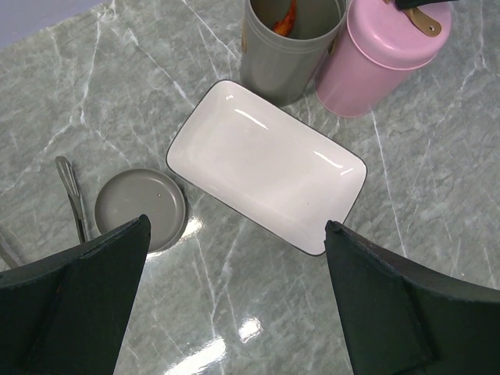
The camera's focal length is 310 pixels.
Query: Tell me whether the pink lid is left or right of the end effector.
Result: Right.
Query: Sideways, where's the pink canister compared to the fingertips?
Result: Right 0.14 m.
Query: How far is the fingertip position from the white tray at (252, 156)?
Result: Approximately 0.29 m.
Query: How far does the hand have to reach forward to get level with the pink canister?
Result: Approximately 0.23 m.
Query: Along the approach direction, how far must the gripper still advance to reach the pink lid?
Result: Approximately 0.24 m.
